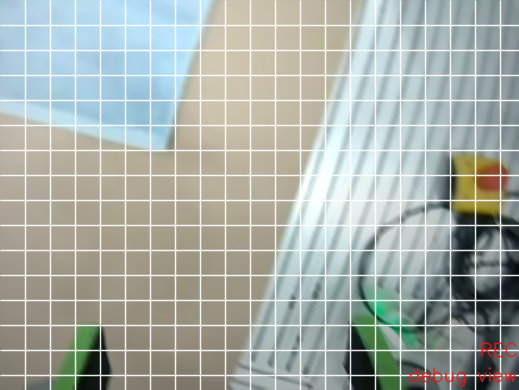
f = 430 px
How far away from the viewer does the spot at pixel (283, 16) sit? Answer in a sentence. I'd estimate 47.4 cm.
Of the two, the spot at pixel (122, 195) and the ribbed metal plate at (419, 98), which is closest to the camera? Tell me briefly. The spot at pixel (122, 195), it seems.
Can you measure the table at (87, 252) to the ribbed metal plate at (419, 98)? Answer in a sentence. It's about 51.5 cm.
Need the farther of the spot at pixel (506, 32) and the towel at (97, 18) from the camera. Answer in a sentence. The spot at pixel (506, 32) is the farther one.
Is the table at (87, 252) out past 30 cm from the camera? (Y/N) Y.
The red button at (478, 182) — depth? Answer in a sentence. The camera is 54.6 cm from the red button at (478, 182).
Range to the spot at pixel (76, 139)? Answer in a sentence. It's roughly 49.8 cm from the lens.
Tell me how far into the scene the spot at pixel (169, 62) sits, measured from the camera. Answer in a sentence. I'd say 48.5 cm.
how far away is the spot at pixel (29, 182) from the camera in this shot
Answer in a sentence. The spot at pixel (29, 182) sits about 50.6 cm away.
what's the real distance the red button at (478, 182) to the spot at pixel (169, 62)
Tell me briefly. roughly 43.4 cm
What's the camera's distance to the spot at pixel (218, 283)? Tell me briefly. Somewhere near 50.5 cm.
